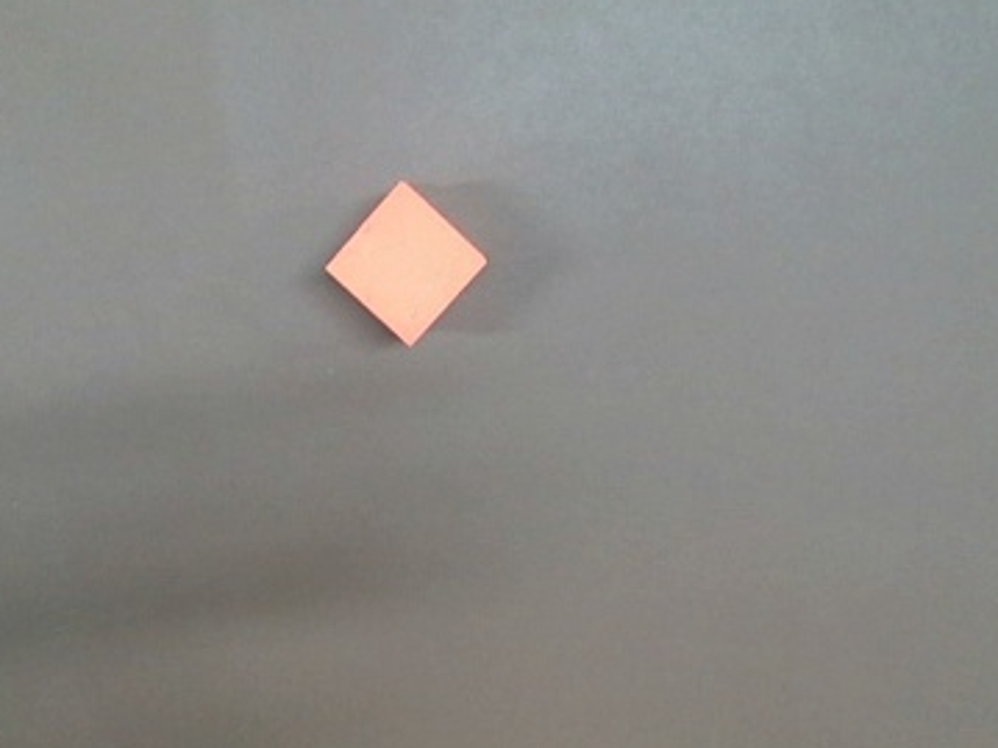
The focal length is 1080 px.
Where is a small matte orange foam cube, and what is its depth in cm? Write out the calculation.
Location: (407, 262)
Endpoints: (362, 222), (450, 303)
Size in pixels = sqrt((450 - 362)**2 + (303 - 222)**2) = 120 px
Physical size ~ 6.1 cm
Depth = focal length * physical size / size in pixels = 1080 * 6.1 / 120 = 54.9 cm
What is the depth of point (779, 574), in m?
0.66
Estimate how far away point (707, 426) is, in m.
0.63
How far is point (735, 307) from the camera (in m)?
0.61
